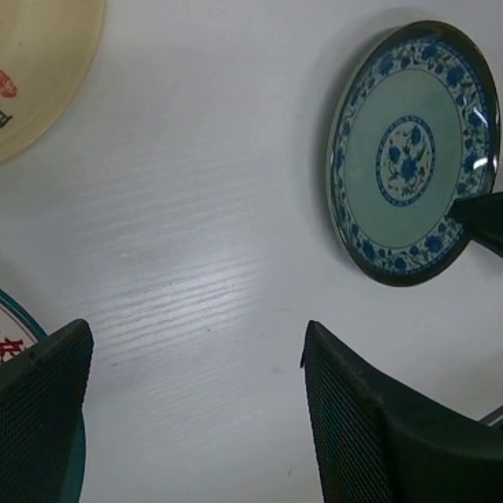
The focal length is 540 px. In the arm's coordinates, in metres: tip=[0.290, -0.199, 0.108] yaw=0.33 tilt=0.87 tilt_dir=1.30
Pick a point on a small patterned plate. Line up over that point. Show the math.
Small patterned plate: at (410, 151)
Where the gripper would land: (76, 269)
Offset right in the picture ≈ 0.206 m
Offset up in the picture ≈ 0.052 m
Picture right, in the arm's axes = (cos(yaw), sin(yaw)) = (cos(0.33), sin(0.33)) = (0.946, 0.324)
Picture up, in the arm's axes = (-sin(yaw), cos(yaw)) = (-0.324, 0.946)
Move = offset right · picture right + offset up · picture up = 0.206 · (0.946, 0.324) + 0.052 · (-0.324, 0.946) = (0.178, 0.116) m
Goal = tip + move = (0.290, -0.199) + (0.178, 0.116) = (0.468, -0.083) m
Length of the move = √(0.178² + 0.116²) = 0.212 m
Lined up before the move (within 0.02 m)? 0.212 ≥ 0.02, so no
